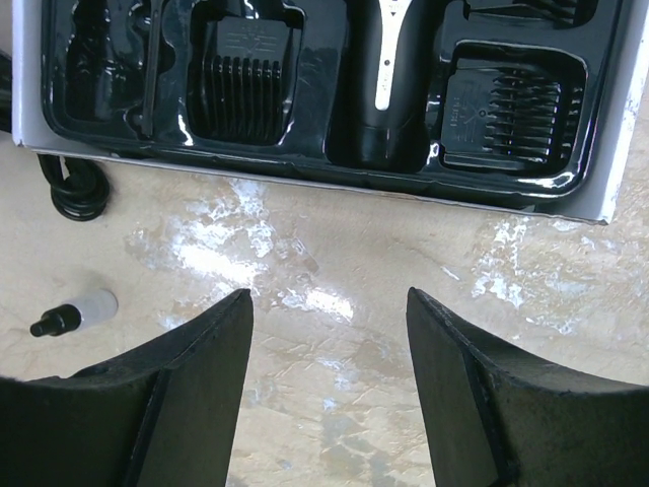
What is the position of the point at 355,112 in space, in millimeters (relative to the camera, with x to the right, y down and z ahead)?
(11, -64, 186)

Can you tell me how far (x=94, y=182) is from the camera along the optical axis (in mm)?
238

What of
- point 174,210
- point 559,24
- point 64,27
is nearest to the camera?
point 559,24

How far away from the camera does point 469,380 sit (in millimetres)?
82

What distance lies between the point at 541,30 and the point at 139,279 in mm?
257

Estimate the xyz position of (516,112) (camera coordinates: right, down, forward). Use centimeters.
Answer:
(8.2, -6.2, 17.7)

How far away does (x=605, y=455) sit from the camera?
4.6 cm

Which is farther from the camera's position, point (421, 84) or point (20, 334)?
point (20, 334)

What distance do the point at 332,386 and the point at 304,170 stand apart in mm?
141

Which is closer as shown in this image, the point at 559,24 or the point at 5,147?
the point at 559,24

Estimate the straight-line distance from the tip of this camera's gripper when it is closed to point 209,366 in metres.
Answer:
0.061

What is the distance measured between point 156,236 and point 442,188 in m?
0.179

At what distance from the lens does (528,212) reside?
0.170 metres

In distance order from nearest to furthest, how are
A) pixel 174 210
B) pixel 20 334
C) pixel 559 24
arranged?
pixel 559 24 < pixel 174 210 < pixel 20 334

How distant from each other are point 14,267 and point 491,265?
0.310m

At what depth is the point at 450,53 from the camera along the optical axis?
17.2 centimetres

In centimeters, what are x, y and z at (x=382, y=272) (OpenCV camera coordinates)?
(3.0, 1.3, 23.8)

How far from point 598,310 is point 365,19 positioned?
0.660 feet

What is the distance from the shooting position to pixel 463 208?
0.228 m

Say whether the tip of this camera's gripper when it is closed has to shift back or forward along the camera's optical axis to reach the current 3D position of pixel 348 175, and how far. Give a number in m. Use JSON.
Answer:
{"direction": "forward", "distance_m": 0.029}

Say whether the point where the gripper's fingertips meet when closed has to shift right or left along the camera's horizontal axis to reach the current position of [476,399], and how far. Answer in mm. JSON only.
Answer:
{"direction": "right", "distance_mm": 29}

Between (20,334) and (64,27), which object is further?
(20,334)

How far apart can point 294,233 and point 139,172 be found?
0.105 m

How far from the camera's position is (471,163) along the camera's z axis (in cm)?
17.9

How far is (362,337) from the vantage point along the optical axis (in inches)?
9.65

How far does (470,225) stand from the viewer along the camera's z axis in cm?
22.9

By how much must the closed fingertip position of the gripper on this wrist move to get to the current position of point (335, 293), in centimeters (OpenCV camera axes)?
(0.3, 0.9, 9.4)
